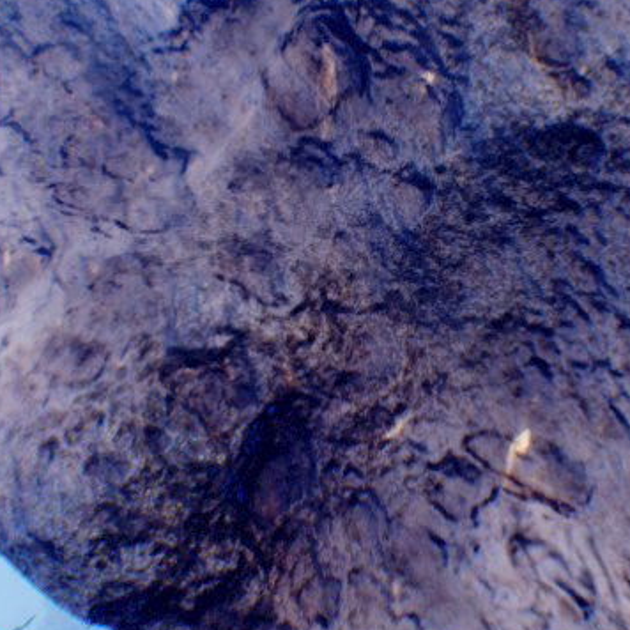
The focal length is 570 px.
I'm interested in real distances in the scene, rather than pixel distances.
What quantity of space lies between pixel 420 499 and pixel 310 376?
3.22 ft

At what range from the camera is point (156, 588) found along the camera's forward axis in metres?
3.11

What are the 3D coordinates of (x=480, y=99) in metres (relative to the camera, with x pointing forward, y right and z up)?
(3.10, 0.97, 1.27)

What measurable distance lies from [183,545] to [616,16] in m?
3.69

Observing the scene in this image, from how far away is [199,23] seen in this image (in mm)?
3746

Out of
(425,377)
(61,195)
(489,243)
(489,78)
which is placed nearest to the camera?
(489,78)

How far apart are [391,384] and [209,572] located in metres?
1.36

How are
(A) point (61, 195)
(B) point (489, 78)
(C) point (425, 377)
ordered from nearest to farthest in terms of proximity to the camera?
(B) point (489, 78), (C) point (425, 377), (A) point (61, 195)

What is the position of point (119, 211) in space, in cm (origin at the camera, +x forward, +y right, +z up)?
(376, -125, 69)

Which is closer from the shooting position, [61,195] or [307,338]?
[307,338]

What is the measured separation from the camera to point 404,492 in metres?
3.50

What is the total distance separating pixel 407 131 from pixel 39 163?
2.43 m

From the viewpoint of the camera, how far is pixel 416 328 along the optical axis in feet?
11.6

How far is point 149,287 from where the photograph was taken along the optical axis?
3433mm

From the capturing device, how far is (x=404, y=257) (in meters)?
3.46

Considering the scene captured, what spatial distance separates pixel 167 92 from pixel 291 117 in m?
1.02

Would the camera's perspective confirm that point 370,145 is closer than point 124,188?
Yes

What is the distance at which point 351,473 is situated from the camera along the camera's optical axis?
3539 millimetres

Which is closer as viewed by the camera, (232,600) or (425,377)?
(232,600)

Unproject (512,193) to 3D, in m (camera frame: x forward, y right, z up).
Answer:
(3.19, 1.18, 0.72)

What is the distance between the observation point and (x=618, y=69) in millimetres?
2875

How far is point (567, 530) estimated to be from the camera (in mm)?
3153

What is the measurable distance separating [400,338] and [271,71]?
1.90 metres
